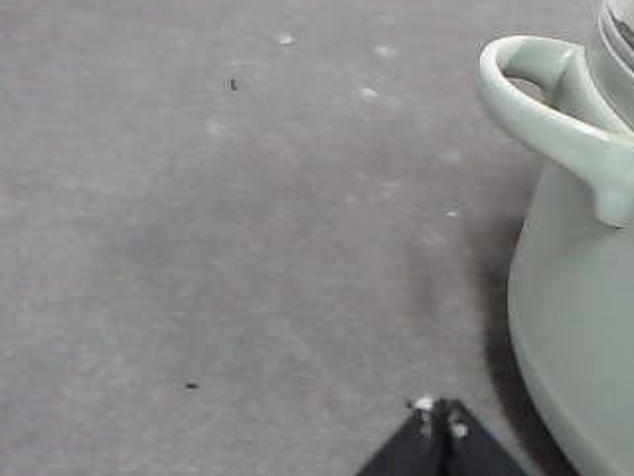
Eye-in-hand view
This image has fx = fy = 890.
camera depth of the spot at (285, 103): 49.5 cm.
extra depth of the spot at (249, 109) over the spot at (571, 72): 22.2 cm.
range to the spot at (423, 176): 44.7 cm.
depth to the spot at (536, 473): 28.6 cm.
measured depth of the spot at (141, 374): 30.8 cm.
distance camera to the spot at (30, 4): 56.3 cm.
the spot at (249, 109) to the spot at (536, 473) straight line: 26.8 cm.
